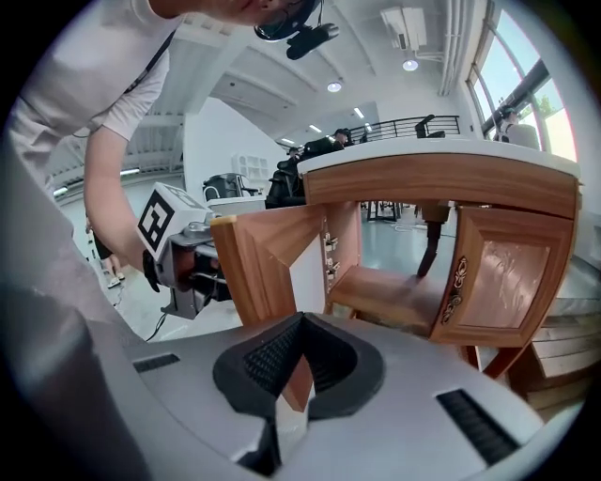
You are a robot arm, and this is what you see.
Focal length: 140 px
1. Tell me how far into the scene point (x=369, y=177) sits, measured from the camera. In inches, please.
The depth is 9.1 in.
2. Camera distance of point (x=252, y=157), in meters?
It's roughly 3.669 m from the lens.
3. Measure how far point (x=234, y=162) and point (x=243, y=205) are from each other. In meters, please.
Estimated: 3.320 m.
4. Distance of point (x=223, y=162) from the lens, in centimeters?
Roughly 300.5 cm from the viewpoint.
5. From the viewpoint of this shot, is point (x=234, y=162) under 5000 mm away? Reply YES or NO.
YES.
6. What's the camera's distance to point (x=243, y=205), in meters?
I'd estimate 0.960 m.
